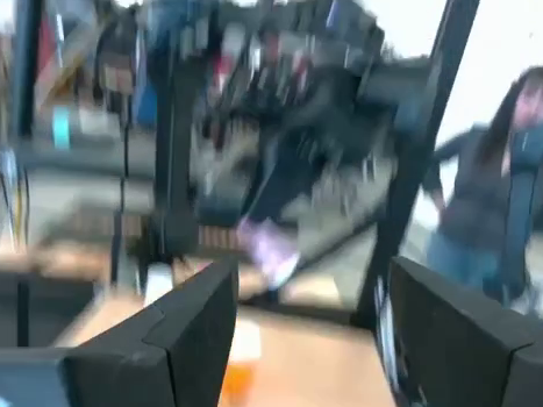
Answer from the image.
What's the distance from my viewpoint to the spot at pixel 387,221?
approximately 22.9 inches

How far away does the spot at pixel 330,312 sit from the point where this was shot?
approximately 25.9 inches

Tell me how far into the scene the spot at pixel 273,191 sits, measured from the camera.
approximately 13.3 inches

